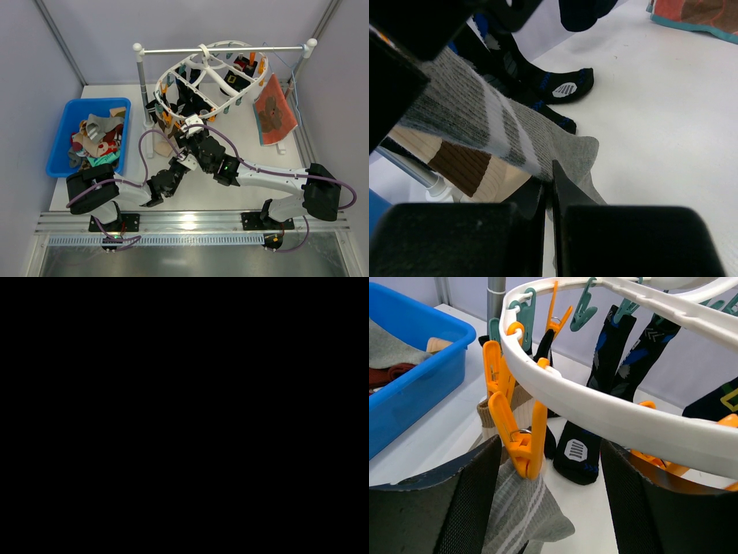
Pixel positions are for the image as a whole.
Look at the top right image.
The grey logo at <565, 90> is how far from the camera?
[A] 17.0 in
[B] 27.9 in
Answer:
[A] 17.0 in
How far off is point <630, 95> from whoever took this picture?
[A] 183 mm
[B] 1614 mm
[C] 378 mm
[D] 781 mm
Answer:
[C] 378 mm
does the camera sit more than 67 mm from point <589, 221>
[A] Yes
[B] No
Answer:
[B] No
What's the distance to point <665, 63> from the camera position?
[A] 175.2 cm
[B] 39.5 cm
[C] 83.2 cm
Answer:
[B] 39.5 cm
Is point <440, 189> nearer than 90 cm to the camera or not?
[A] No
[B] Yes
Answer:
[B] Yes
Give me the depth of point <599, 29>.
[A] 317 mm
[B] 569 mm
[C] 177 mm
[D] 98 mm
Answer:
[B] 569 mm
